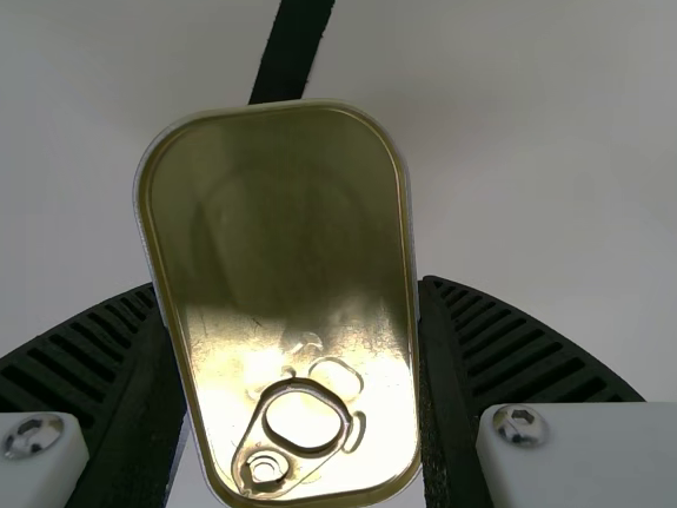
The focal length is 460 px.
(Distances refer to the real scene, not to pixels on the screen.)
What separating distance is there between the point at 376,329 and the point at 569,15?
0.536ft

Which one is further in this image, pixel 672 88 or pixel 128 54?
pixel 672 88

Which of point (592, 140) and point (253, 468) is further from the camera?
point (592, 140)

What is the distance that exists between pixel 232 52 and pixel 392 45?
0.202 ft

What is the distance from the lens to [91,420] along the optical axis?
7.3 cm

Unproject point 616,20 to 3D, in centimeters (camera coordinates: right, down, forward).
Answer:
(11.3, -9.5, 18.7)

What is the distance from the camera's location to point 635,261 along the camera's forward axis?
210 mm

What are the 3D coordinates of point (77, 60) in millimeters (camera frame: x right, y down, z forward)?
(-97, -72, 170)

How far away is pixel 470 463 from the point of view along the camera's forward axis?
6.4 centimetres

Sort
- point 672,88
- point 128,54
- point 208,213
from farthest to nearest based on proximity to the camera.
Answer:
1. point 672,88
2. point 128,54
3. point 208,213

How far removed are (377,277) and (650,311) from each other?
183 millimetres

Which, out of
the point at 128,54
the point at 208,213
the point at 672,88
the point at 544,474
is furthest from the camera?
the point at 672,88

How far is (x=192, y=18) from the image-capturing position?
0.171 m

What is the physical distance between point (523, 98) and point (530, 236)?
5.8cm

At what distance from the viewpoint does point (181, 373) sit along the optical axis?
0.098 m

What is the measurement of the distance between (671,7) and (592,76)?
1.60 inches

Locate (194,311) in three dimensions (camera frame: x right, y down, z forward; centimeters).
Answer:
(-3.0, 1.2, 9.6)

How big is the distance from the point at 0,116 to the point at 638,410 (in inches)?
8.38

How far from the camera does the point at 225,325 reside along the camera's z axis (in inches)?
3.84

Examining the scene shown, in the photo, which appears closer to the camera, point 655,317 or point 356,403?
point 356,403

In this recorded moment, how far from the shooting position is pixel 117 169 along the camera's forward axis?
0.179 m

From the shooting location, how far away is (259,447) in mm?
102

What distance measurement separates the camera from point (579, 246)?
0.674 ft
